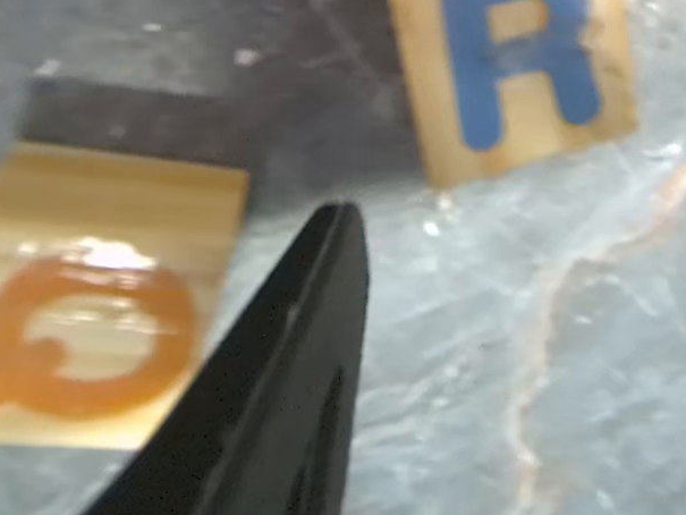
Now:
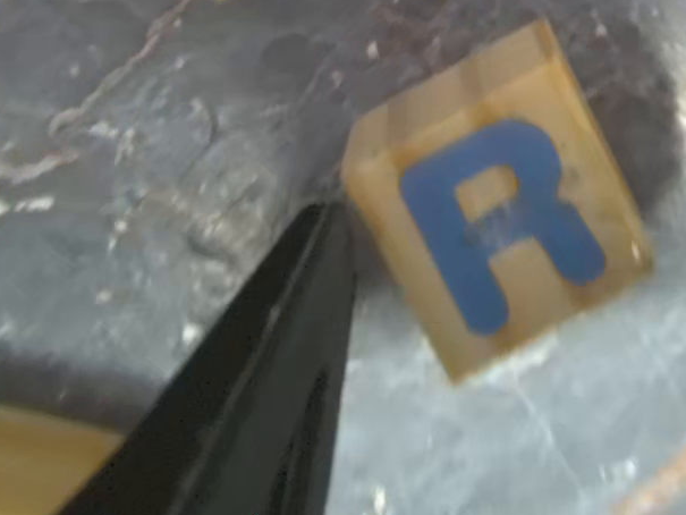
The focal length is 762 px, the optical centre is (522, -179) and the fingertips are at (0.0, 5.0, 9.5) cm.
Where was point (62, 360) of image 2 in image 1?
[115, 93]
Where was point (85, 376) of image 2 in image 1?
[141, 107]
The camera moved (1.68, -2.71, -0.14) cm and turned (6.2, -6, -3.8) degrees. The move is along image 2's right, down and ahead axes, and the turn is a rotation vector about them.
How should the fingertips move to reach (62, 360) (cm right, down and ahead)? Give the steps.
In image 1: (115, 93)
Lens distortion: small
Without the rotation = (115, 93) rotated by (-6.2, 6, 3.8) degrees = (178, 148)
Disparity in y = 148 - 360 = -212 px
Pixels from centre = 148 - (-179) = 327 px
Depth = (focal length * move down - pixels from centre * move ahead) / disparity = (762 * (-2.71) - 327 * (-0.14)) / (-212) = (-2065.02 - (-45.78)) / (-212) = -2019.24 / (-212) = 9.5 cm
Right of the camera ~ -5.8 cm
Down from the camera ~ 6.3 cm
Offset = (right, down, depth) - fingertips = (-5.8, 6.3, 9.5) - (0.0, 5.0, 9.5) = (-5.8, 1.3, 0.0) cm
Between the fingers? no
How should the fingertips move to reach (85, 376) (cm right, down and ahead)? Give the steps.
In image 1: (141, 107)
Lens distortion: small
Without the rotation = (141, 107) rotated by (-6.2, 6, 3.8) degrees = (201, 165)
Disparity in y = 165 - 376 = -211 px
Pixels from centre = 165 - (-179) = 344 px
Depth = (focal length * move down - pixels from centre * move ahead) / disparity = (762 * (-2.71) - 344 * (-0.14)) / (-211) = (-2065.02 - (-48.16)) / (-211) = -2016.86 / (-211) = 9.6 cm
Right of the camera ~ -5.5 cm
Down from the camera ~ 6.5 cm
Offset = (right, down, depth) - fingertips = (-5.5, 6.5, 9.6) - (0.0, 5.0, 9.5) = (-5.5, 1.5, 0.1) cm
Between the fingers? no
